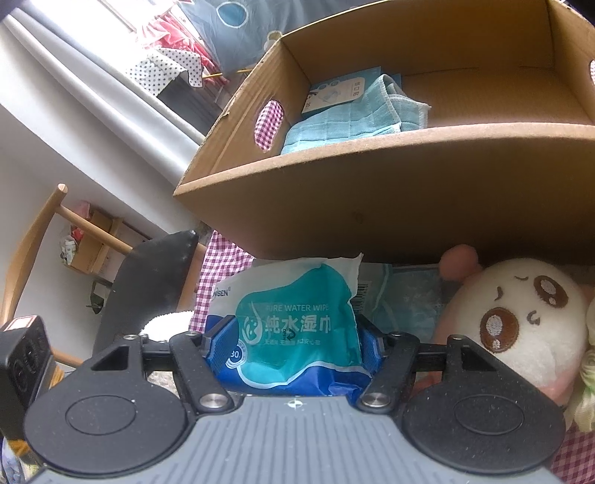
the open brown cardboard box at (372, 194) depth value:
0.132 meters
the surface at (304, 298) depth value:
0.140 meters
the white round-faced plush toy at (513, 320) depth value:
0.084 meters
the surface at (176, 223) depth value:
1.162 meters
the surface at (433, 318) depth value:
0.153 meters
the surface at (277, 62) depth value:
0.286 meters
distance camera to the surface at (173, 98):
1.153 meters
